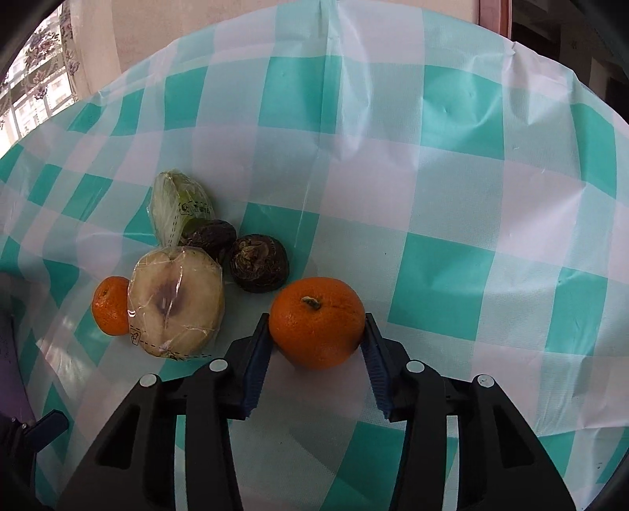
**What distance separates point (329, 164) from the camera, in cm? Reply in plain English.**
That's 15.1 cm.

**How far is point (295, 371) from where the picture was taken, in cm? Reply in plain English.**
Estimated at 11.4 cm.

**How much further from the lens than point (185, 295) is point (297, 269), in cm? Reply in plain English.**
By about 4.1 cm.

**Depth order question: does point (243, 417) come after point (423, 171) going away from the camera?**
no

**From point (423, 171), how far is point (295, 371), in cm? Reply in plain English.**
It comes to 13.6 cm.

